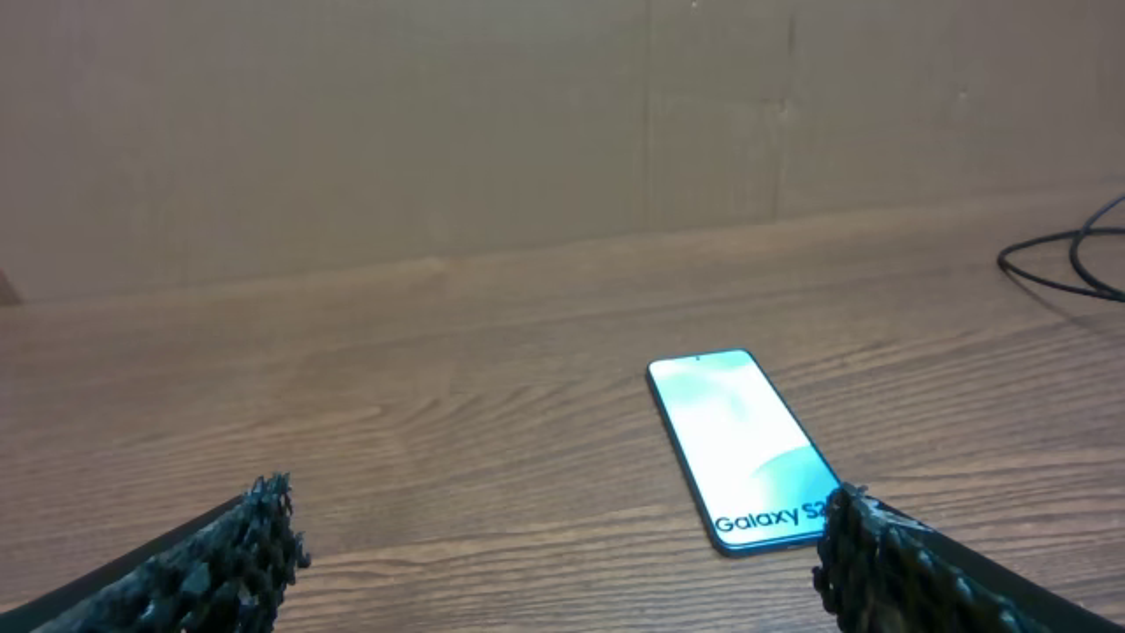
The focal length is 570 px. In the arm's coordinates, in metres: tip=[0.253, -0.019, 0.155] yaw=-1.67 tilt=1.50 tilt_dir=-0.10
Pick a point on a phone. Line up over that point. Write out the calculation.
Phone: pixel (763, 482)
Where the gripper would land: below the picture
Gap right in the picture ≈ 0.099 m
Gap up in the picture ≈ 0.155 m
Picture right, in the arm's axes = (cos(yaw), sin(yaw)) = (cos(-1.67), sin(-1.67)) = (-0.099, -0.995)
Picture up, in the arm's axes = (-sin(yaw), cos(yaw)) = (0.995, -0.099)
Move = gap right × picture right + gap up × picture up = 0.099 × (-0.099, -0.995) + 0.155 × (0.995, -0.099) = (0.144, -0.114) m
Goal = tip + move = (0.253, -0.019) + (0.144, -0.114) = (0.397, -0.133) m
Length of the move = √(0.144² + (-0.114)²) = 0.184 m
Lined up already (within 0.02 m)? 0.184 ≥ 0.02, so no
